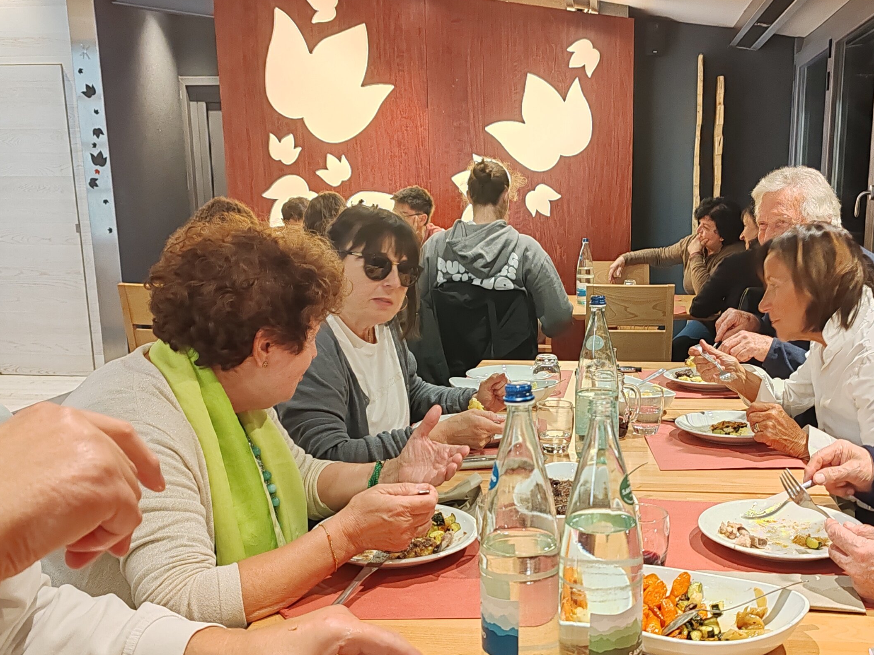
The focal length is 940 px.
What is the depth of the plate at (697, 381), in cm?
254.6
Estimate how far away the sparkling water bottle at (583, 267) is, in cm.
450.7
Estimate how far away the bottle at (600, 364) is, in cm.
184.0
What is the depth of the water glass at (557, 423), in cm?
191.2
